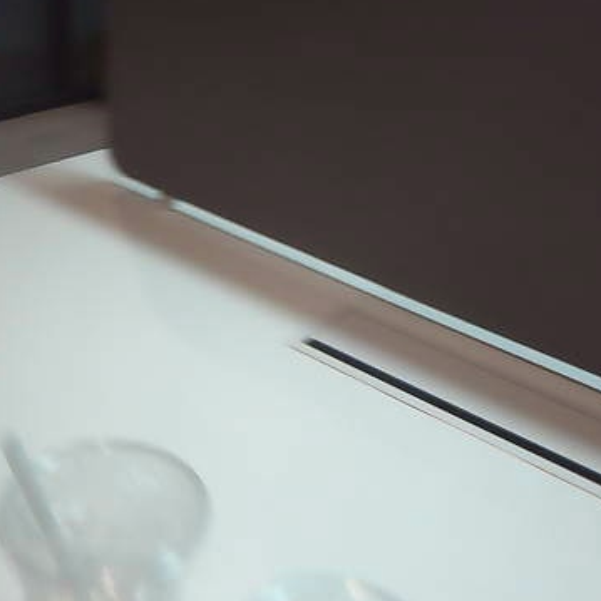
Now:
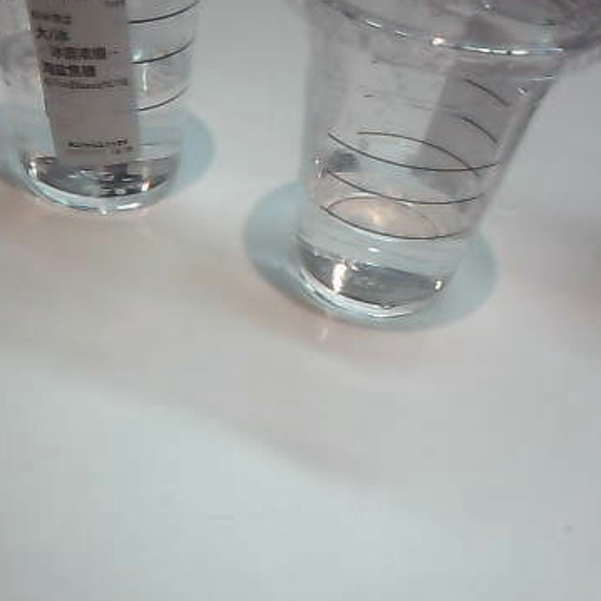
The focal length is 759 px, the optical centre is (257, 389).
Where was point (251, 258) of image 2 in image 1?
out of view
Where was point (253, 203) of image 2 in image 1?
out of view
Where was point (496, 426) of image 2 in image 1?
out of view
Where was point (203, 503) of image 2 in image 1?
out of view
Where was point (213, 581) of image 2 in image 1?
out of view
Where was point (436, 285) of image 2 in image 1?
out of view
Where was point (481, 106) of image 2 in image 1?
out of view
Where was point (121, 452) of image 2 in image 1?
out of view
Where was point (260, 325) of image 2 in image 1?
out of view
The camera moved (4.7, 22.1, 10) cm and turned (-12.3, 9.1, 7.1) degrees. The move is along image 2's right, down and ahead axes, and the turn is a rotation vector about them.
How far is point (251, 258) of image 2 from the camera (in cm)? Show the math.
Same point in image 1: out of view, so can't triangulate
Depth by eye ≈ 29.3 cm
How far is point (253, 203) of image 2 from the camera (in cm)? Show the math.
Same point in image 1: out of view, so can't triangulate
Depth by eye ≈ 31.8 cm
